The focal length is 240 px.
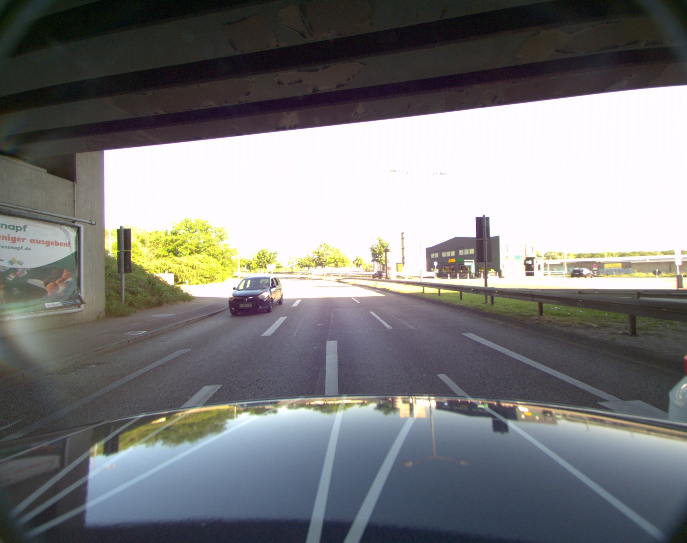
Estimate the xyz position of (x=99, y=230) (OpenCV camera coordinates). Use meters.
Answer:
(-8.45, -1.51, 8.32)

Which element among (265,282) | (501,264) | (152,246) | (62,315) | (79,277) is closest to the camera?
(62,315)

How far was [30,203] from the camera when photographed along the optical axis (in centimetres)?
651

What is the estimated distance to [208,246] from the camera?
5112cm

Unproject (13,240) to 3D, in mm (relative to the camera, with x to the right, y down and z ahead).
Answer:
(-8372, -854, 6088)

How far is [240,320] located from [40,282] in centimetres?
539

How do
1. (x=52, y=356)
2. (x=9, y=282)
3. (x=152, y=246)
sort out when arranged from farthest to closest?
1. (x=152, y=246)
2. (x=9, y=282)
3. (x=52, y=356)

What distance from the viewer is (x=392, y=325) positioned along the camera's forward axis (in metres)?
7.59

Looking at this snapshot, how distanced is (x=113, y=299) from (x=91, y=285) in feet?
7.53

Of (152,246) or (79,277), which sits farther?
(152,246)

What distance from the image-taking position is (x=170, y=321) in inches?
342

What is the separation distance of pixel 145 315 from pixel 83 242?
345 centimetres

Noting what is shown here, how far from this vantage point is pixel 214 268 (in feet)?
151

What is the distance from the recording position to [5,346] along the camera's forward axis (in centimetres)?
572

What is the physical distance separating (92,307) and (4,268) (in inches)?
97.0

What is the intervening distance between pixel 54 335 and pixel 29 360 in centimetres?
261

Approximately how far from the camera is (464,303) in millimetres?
10420

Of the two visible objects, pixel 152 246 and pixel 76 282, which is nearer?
pixel 76 282

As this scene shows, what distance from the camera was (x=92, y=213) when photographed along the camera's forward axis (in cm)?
806

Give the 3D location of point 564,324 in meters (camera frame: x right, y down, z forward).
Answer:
(5.64, 1.28, 6.19)

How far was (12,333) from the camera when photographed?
6095mm

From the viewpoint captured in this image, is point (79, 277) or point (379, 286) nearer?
point (79, 277)

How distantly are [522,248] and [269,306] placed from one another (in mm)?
48730
